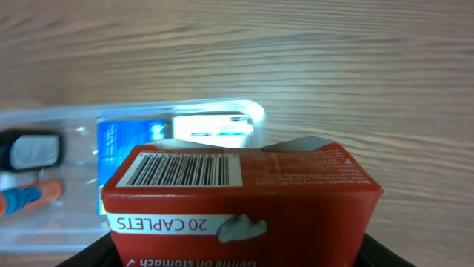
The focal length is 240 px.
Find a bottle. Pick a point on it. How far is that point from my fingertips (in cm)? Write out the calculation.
Where the fingertips would meet: at (234, 220), depth ~ 9.5 cm
Bottle: at (30, 147), depth ~ 29.2 cm
Ahead = object depth - fingertip depth = 29.2 - 9.5 = 19.7 cm
Right of the fingertips ~ -25.0 cm
Down from the fingertips ~ -1.7 cm
Distance = sqrt(ahead**2 + right**2 + down**2) = sqrt(19.7**2 + (-25.0)**2 + (-1.7)**2) = 31.9 cm
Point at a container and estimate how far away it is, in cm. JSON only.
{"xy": [56, 227], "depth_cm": 33.0}
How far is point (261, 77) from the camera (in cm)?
30.8
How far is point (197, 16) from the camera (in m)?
0.317
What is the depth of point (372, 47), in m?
0.297
